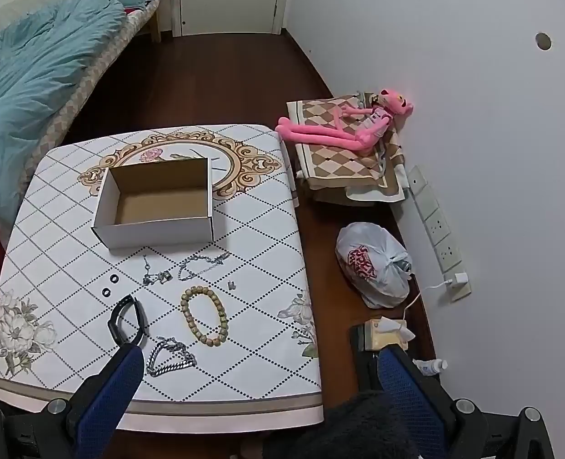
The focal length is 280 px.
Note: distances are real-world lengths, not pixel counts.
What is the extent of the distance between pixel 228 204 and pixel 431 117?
688mm

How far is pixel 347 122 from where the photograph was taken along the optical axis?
102.5cm

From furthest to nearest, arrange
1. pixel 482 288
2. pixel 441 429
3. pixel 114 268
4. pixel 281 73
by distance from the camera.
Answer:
pixel 281 73 > pixel 482 288 > pixel 114 268 > pixel 441 429

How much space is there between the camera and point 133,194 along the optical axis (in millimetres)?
455

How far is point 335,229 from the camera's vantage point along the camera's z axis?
3.385 ft

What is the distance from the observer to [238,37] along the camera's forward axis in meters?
1.978

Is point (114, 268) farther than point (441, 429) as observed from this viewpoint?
Yes

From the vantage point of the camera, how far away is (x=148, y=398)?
291 millimetres

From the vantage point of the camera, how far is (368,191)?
0.884 metres

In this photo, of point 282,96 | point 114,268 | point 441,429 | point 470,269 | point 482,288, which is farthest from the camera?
point 282,96

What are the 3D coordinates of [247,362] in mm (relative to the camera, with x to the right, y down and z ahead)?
(-46, 178, 344)

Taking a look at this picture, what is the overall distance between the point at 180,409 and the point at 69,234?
355mm

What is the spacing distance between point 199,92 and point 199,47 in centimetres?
78.6

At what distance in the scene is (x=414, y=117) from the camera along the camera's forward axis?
815 mm

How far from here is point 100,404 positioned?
0.202ft

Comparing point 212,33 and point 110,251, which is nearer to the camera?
point 110,251

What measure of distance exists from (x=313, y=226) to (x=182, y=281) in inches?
27.22

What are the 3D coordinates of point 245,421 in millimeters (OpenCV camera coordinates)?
(-45, 247, 300)

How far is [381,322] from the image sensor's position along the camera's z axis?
757 mm

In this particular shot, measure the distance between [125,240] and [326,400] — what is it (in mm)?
704

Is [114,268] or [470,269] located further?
[470,269]

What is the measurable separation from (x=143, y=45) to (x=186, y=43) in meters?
0.386

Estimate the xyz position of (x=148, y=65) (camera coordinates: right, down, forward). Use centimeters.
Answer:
(-90.1, -120.4, 157.4)
